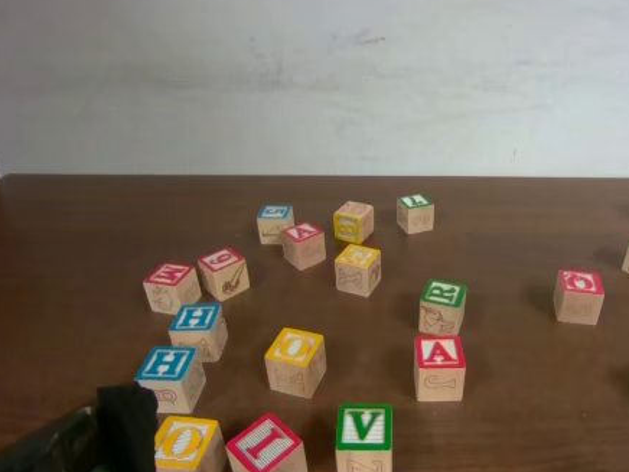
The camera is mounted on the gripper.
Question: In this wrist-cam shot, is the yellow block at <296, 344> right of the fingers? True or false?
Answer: false

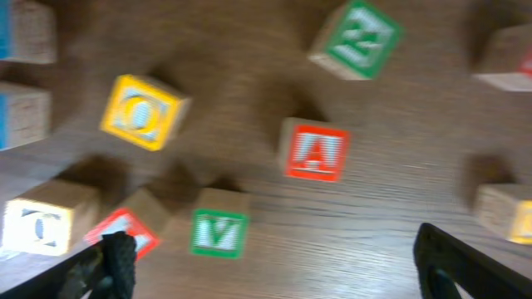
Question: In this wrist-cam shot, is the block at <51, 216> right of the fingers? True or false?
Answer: false

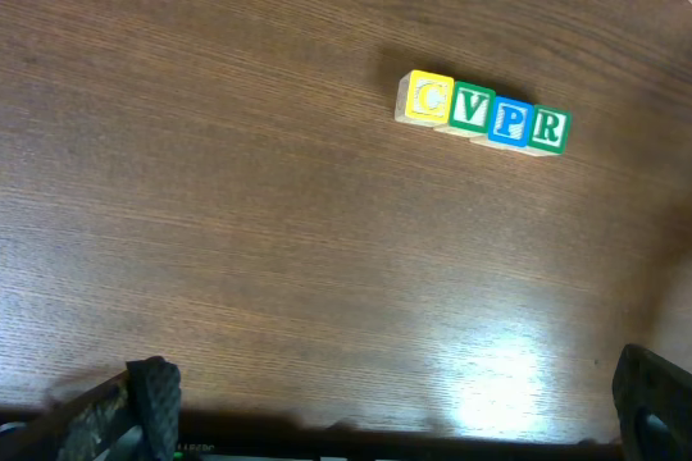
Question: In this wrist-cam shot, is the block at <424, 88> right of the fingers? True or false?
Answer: true

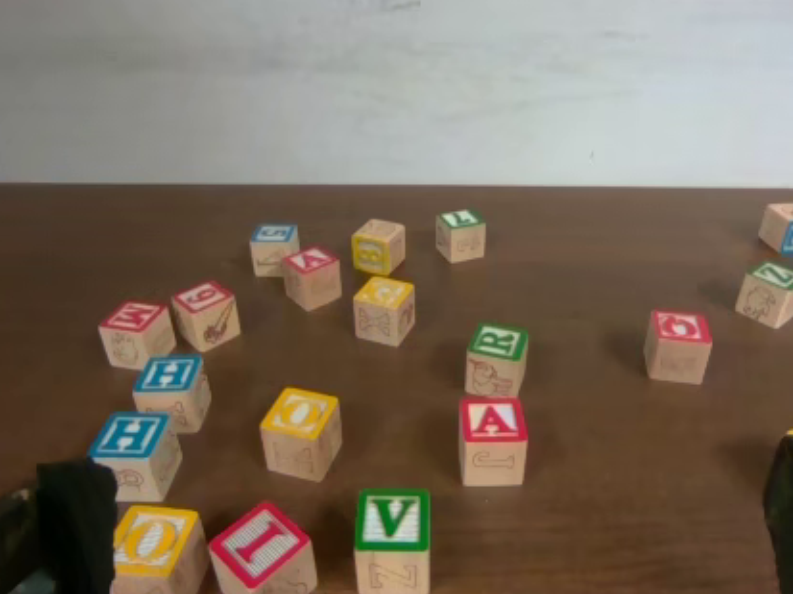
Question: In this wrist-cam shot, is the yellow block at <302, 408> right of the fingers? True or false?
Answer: false

